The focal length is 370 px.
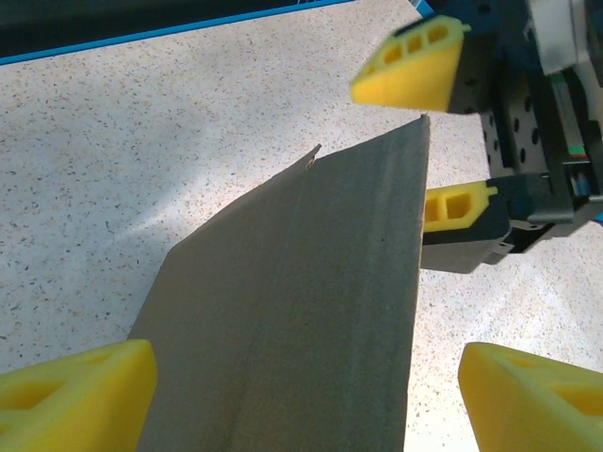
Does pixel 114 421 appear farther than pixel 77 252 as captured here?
No

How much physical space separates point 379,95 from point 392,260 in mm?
137

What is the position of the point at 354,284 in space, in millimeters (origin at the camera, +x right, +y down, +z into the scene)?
(16, 17, 108)

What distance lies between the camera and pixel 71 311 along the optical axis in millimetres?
267

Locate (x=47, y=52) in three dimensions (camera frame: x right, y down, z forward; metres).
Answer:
(-0.246, -0.168, 0.352)

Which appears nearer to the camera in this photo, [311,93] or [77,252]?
[77,252]

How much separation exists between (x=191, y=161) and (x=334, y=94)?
217 millimetres

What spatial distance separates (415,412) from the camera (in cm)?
33.5

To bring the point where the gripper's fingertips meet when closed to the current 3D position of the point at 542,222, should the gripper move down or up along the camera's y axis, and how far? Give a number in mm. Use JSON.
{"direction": "up", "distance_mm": 35}

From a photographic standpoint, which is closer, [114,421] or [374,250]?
[114,421]

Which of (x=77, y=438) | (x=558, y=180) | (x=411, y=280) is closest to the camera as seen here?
(x=77, y=438)

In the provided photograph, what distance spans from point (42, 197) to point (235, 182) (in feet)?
0.527

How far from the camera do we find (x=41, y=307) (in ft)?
0.856

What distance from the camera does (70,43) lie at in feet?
1.209

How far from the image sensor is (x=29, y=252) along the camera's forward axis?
272mm

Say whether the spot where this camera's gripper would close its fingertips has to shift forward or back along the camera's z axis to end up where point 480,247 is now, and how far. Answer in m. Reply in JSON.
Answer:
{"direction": "forward", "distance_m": 0.055}

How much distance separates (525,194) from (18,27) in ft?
1.385

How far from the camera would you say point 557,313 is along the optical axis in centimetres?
46.2

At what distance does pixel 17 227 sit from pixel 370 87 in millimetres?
276

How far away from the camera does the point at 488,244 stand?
145 mm

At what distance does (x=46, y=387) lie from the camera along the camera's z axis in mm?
70

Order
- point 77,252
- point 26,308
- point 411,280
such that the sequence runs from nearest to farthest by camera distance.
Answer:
point 411,280 → point 26,308 → point 77,252

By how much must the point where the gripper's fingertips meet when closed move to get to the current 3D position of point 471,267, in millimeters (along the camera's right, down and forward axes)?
(79, -14, 79)

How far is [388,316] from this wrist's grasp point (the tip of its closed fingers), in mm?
24

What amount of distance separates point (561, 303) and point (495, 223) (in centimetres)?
43.5

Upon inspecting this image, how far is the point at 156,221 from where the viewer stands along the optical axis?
318 millimetres

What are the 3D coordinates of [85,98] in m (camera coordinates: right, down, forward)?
(-0.202, -0.119, 0.340)
